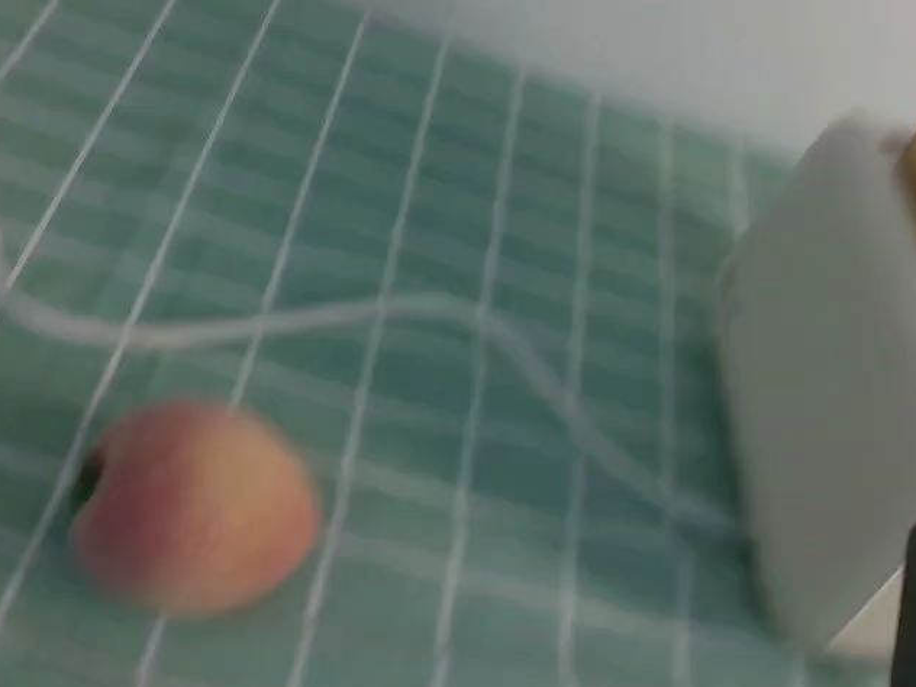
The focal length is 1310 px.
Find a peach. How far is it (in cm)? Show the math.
Location: (193, 532)
Edges: (83, 467), (310, 552)
Size in the image = √((310 - 83)² + (552 - 467)²) = 242 px
Real size ≈ 7.8 cm
Depth = focal length · real size / size in the image = 1310 · 7.8 / 242 = 42.2 cm
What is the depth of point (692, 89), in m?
0.821
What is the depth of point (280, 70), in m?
0.682
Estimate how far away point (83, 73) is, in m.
0.614
